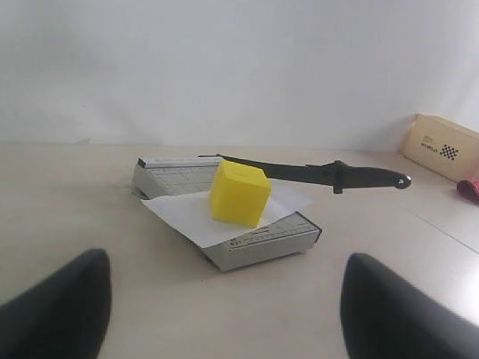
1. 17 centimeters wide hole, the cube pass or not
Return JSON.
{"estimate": true}
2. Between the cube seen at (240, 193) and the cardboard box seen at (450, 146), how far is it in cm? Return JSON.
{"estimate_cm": 107.9}
